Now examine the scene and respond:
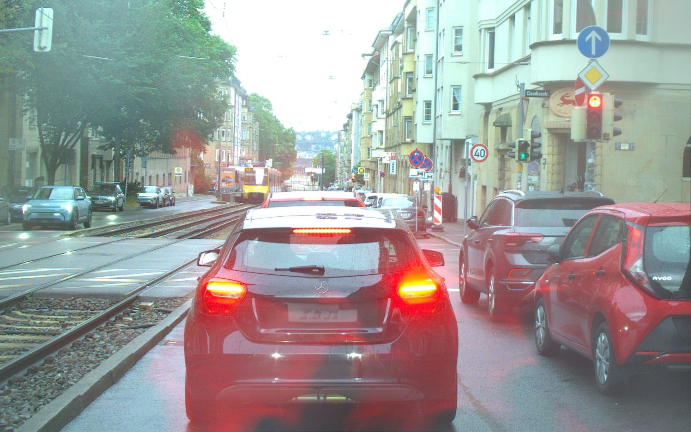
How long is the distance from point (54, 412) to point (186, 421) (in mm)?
868

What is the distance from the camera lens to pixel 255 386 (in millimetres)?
7542

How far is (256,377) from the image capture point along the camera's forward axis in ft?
24.6

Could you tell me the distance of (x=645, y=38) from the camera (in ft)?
111

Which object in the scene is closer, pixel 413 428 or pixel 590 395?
pixel 413 428

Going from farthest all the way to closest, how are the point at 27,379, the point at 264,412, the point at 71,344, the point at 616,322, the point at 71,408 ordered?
1. the point at 71,344
2. the point at 27,379
3. the point at 616,322
4. the point at 71,408
5. the point at 264,412

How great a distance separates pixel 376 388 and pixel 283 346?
0.63 meters

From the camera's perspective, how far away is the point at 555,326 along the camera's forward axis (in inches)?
454

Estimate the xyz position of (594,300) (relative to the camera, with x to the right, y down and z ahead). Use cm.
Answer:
(200, 70, 982)

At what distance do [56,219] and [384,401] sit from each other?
37.3 meters

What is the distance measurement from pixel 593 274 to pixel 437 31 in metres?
63.6

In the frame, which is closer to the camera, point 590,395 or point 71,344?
point 590,395

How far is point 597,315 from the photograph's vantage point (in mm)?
9713

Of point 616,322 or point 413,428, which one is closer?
point 413,428

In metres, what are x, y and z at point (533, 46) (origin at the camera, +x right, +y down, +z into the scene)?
(6.41, -5.50, 41.44)

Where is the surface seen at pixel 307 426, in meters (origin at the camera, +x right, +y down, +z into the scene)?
(-0.22, 1.30, 7.54)

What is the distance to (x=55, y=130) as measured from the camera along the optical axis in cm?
5899

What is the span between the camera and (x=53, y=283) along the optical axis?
18.5 meters

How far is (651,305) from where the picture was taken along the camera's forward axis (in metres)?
8.99

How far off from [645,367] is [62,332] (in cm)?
740

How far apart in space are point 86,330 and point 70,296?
9.04ft

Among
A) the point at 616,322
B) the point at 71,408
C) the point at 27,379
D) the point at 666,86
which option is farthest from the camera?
the point at 666,86

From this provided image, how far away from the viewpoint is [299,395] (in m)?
7.52
